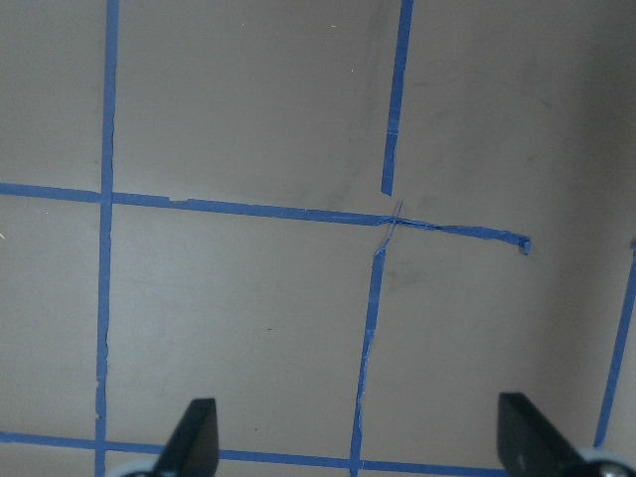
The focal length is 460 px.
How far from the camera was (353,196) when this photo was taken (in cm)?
40.8

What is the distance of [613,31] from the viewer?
38.9 cm

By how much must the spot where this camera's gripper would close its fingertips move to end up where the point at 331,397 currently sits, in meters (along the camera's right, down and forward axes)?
(-0.001, 0.091, 0.278)

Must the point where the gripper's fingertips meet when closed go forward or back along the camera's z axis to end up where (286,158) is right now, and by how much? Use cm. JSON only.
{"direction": "forward", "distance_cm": 24.1}

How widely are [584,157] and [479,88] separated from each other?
113mm

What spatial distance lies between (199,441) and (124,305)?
330 millimetres

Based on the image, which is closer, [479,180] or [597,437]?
[479,180]

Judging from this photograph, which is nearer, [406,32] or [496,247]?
[406,32]

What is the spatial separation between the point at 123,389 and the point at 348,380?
8.32 inches

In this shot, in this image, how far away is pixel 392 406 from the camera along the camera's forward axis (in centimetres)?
44.0

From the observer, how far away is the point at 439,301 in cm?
42.5

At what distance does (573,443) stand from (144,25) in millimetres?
551

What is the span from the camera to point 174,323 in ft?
1.390

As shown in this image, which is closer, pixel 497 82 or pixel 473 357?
pixel 497 82

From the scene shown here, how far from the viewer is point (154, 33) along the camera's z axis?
1.259 feet

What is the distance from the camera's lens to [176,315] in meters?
0.423

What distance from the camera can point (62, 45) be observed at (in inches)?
15.12

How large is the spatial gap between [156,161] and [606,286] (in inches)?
16.63

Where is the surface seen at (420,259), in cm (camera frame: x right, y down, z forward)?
(9.2, 1.8, 41.8)

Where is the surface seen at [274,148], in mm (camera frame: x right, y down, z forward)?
(-39, -80, 400)

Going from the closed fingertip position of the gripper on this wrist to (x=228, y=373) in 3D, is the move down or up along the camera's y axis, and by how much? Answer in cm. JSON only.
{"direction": "down", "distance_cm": 6.7}

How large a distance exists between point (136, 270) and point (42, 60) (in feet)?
0.636

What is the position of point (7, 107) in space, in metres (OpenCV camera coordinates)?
(-0.266, -0.113, 0.391)

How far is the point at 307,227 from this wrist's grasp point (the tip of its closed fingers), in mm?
262

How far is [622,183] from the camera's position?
41.0 cm
